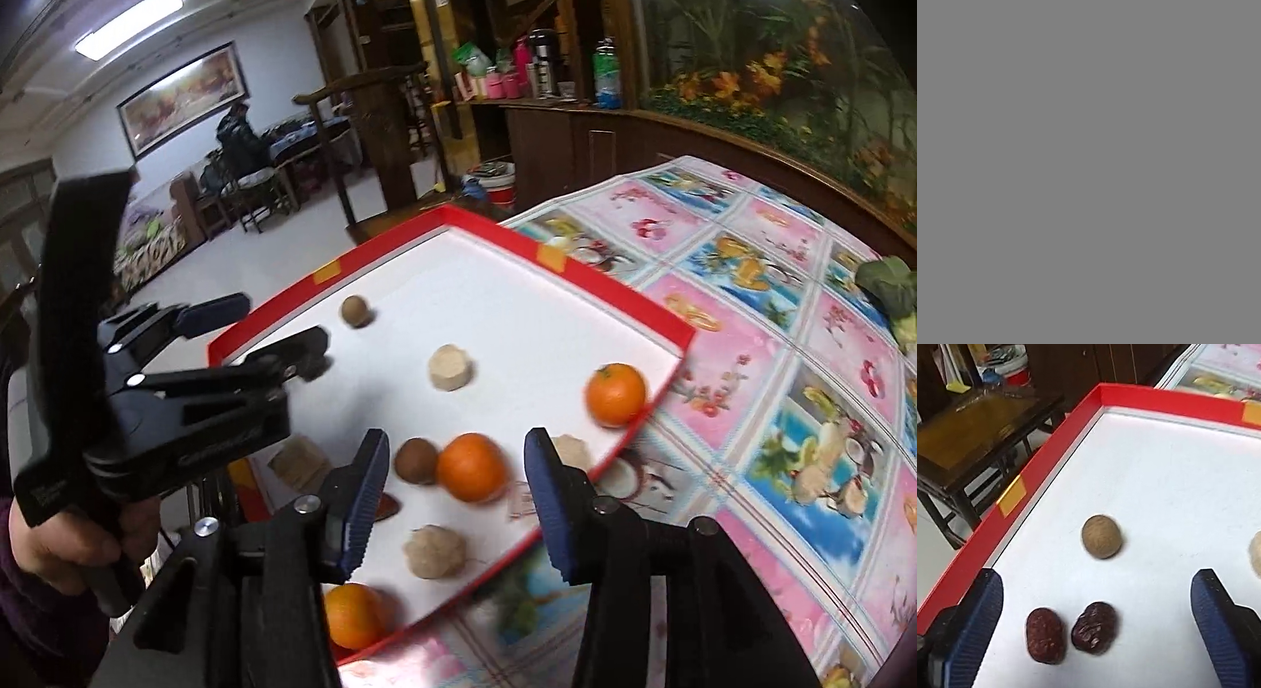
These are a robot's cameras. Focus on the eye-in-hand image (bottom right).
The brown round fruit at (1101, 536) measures 22 mm across.
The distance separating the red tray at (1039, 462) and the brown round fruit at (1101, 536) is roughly 75 mm.
